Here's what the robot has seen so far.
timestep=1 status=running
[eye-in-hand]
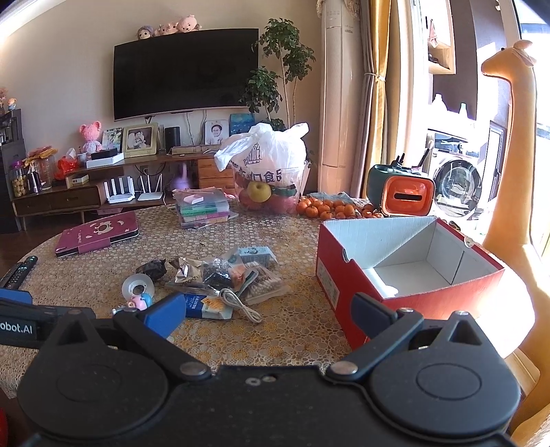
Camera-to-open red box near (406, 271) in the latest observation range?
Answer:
47.3 cm.
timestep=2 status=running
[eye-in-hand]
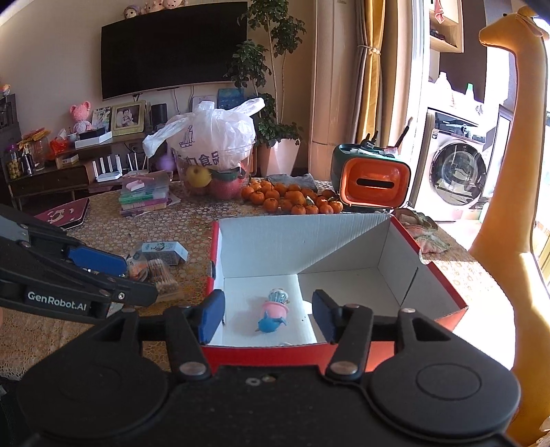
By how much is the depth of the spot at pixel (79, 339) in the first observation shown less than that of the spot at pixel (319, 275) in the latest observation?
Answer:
34.8 cm.
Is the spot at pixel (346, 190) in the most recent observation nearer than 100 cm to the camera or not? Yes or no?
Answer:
Yes.
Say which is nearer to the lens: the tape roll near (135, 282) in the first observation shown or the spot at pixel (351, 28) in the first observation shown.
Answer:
The tape roll near (135, 282) in the first observation shown.
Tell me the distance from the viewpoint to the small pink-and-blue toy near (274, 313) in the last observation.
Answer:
31.1 cm.
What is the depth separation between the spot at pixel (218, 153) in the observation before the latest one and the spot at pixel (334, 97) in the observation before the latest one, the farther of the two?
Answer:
98.6 cm.
